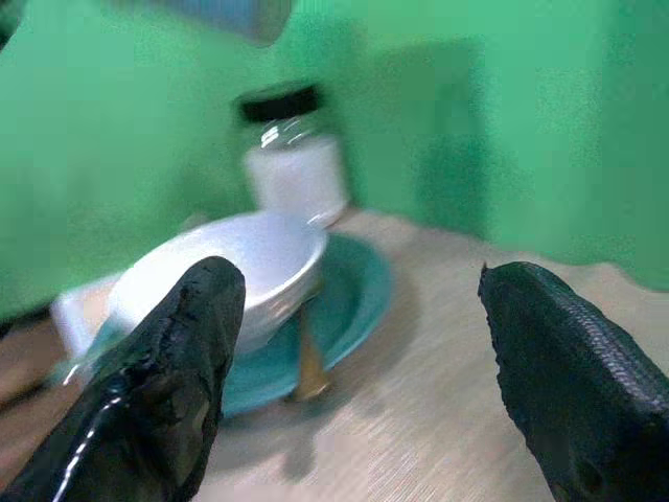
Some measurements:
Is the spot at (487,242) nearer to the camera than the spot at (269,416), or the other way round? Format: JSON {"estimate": "spot at (269,416)"}
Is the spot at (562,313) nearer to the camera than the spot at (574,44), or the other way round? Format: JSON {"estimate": "spot at (562,313)"}
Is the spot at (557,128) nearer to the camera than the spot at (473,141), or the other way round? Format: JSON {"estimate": "spot at (557,128)"}
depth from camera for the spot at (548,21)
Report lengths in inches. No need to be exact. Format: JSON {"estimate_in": 11}
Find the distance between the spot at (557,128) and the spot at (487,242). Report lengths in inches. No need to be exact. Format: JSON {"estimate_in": 5}
